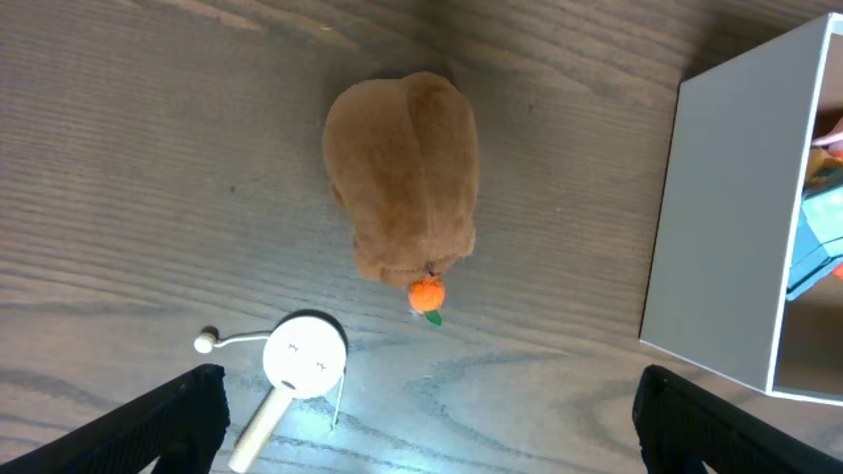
Should the gripper translate right or left in the image frame to increase separation from the brown plush toy? -> Right.
Relative to the small orange tuft @ (428, 289), where is the brown plush toy @ (399, 140) along the camera's left/right, up/down and forward/back axes? Give it in m. -> 0.014 meters to the left, 0.073 meters up, 0.038 meters back.
